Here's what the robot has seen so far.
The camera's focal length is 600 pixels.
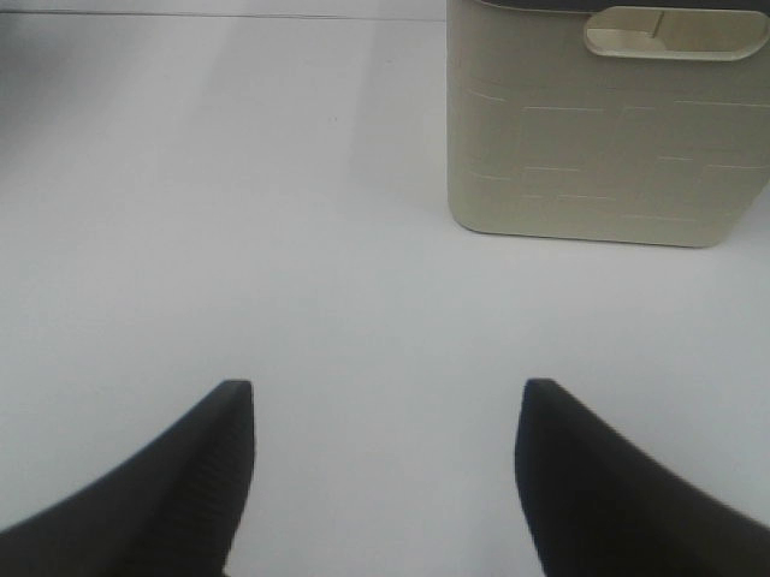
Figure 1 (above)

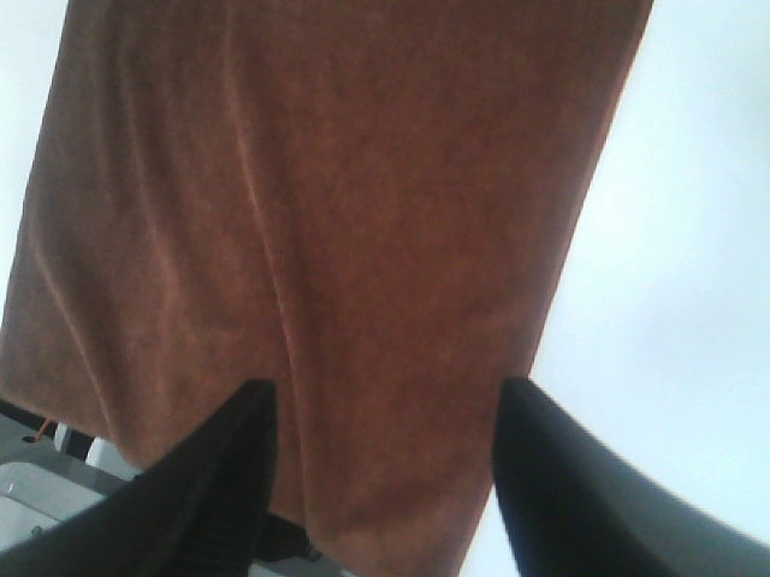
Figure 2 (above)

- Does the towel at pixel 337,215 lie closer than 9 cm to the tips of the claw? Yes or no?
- No.
